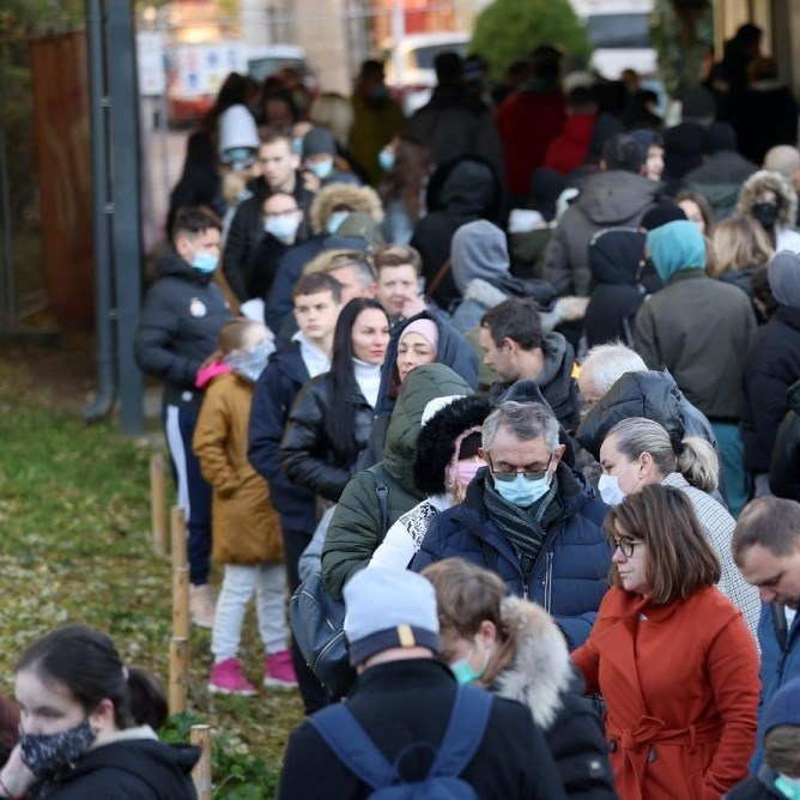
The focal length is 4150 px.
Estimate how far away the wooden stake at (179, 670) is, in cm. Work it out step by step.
Opposite edges: (180, 637), (177, 713)
True span ≈ 33.4 cm
Span in the image = sqrt((180 - 177)^2 + (713 - 637)^2) = 76 px
Depth = focal length * true span / span in the image = 4150 * 33.4 / 76 = 1823.8 cm
